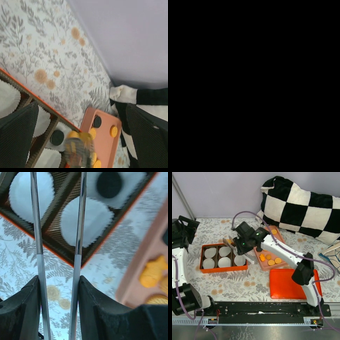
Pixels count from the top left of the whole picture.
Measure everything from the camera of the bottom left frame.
Query: Which is the closer of the two, pixel 67,320 or pixel 96,195?
Result: pixel 96,195
Query: How far does the camera sit from the black cookie at 109,184? Don't use digits.
Result: twenty-seven centimetres
Query: Guess how far pixel 103,211 is from the lens. Don't use digits.
Result: twenty-eight centimetres
Query: Which is farther away in this picture, pixel 24,272 or pixel 148,193?
Result: pixel 24,272
Query: From where this photo was taken, how far away is pixel 143,269? Don't use digits.
Result: twenty-eight centimetres
Query: is pixel 3,240 closer than 10 centimetres to the camera
(Y/N)
Result: N
